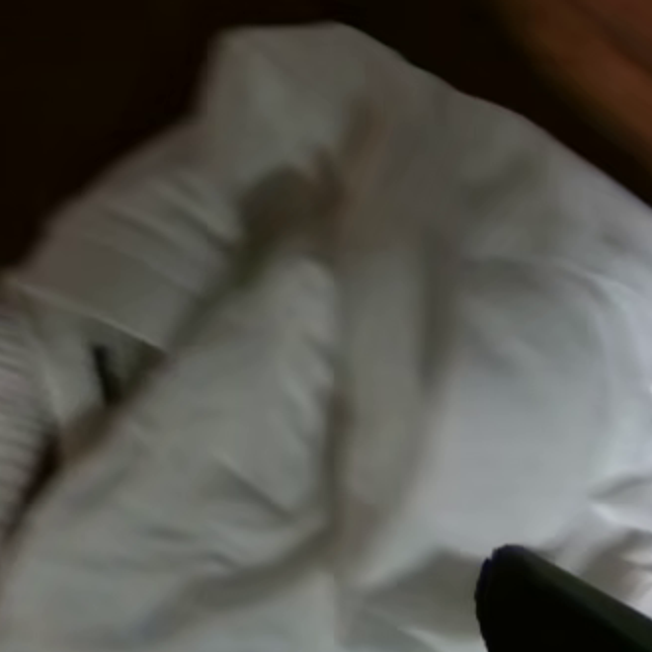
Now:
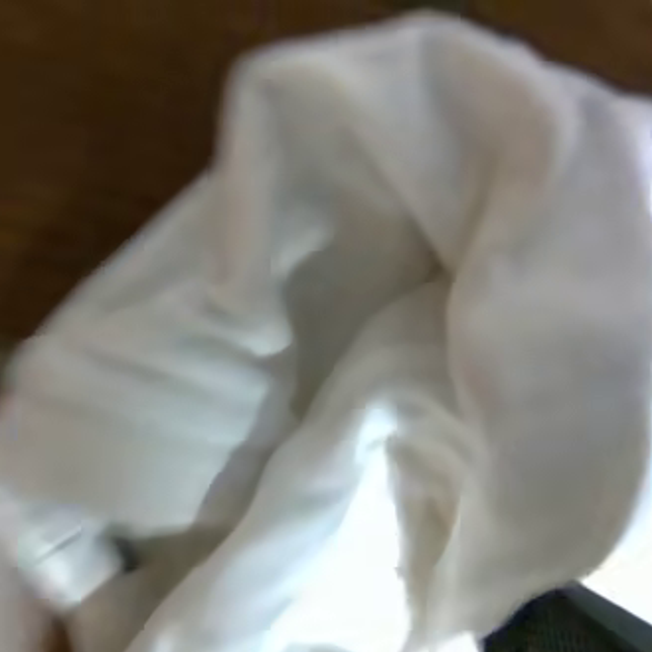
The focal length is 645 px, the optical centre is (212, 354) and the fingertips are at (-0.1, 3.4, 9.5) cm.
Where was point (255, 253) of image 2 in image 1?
[219, 160]
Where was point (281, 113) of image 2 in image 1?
[241, 79]
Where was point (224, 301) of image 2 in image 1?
[194, 183]
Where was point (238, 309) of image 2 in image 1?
[202, 191]
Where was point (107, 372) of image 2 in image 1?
[119, 225]
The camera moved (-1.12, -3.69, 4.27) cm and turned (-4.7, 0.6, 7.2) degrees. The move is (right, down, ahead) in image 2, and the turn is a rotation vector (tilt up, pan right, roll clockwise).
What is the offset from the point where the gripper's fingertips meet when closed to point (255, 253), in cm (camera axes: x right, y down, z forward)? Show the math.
Same point in image 1: (219, 160)
Lens distortion: small
Corrected for the turn = (219, 160) rotated by (4.7, -0.6, -7.2) degrees = (184, 102)
Parallax in y = 102 - 253 = -151 px
Pixels from centre = 102 - 354 = -252 px
Depth = (focal length · move down - pixels from centre · move ahead) / parallax = (645 · (-3.69) - (-252) · 4.27) / (-151) = (-2380.05 - (-1076.04)) / (-151) = -1304.01 / (-151) = 8.6 cm
Right of the camera = (x - centre x) · depth / focal length = (255 - 212) · 8.6 / 645 = 0.6 cm
Down from the camera = (y - centre y) · depth / focal length = (253 - 354) · 8.6 / 645 = -1.3 cm
Offset = (right, down, depth) - fingertips = (0.6, -1.3, 8.6) - (-0.1, 3.4, 9.5) = (0.7, -4.7, -0.9) cm
Between the fingers? no
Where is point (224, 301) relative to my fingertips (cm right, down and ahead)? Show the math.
Same point in image 1: (194, 183)
Lens distortion: small
Corrected for the turn = (194, 183) rotated by (4.7, -0.6, -7.2) degrees = (161, 129)
Parallax in y = 129 - 301 = -172 px
Pixels from centre = 129 - 354 = -225 px
Depth = (focal length · move down - pixels from centre · move ahead) / parallax = (645 · (-3.69) - (-225) · 4.27) / (-172) = (-2380.05 - (-960.75)) / (-172) = -1419.3 / (-172) = 8.3 cm
Right of the camera = (x - centre x) · depth / focal length = (224 - 212) · 8.3 / 645 = 0.2 cm
Down from the camera = (y - centre y) · depth / focal length = (301 - 354) · 8.3 / 645 = -0.7 cm
Offset = (right, down, depth) - fingertips = (0.2, -0.7, 8.3) - (-0.1, 3.4, 9.5) = (0.3, -4.1, -1.2) cm
Between the fingers? no
